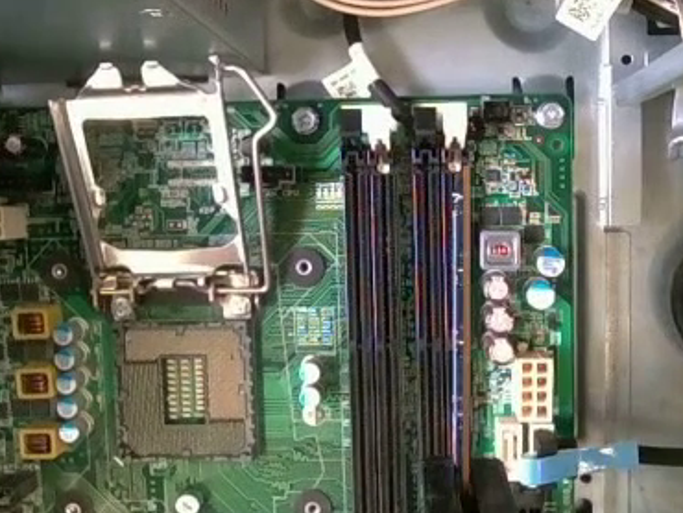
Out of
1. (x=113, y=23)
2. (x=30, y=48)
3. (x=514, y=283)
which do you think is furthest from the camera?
(x=514, y=283)

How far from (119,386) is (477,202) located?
12.2cm

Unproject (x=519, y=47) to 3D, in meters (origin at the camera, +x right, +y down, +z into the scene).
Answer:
(0.055, -0.065, 0.220)

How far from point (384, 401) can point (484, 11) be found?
0.402 feet

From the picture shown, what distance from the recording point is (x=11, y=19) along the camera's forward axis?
0.526ft

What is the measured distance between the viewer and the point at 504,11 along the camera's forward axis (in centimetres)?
22.0

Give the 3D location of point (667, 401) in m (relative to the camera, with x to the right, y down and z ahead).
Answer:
(0.106, 0.047, 0.228)

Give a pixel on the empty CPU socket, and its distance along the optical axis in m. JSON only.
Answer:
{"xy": [181, 379], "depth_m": 0.228}

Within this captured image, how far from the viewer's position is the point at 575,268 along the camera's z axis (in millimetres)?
214

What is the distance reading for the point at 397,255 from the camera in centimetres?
21.4

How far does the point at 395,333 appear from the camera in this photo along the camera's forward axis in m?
0.216

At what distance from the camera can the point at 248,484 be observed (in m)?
0.230

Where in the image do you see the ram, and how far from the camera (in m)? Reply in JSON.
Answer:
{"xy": [466, 303], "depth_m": 0.206}

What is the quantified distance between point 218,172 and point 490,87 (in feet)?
0.284

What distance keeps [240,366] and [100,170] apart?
72 millimetres

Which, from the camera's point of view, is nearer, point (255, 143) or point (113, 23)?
point (113, 23)

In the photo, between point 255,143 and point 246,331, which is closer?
point 255,143

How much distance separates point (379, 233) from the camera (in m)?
0.214

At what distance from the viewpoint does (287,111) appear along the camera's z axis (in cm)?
21.9
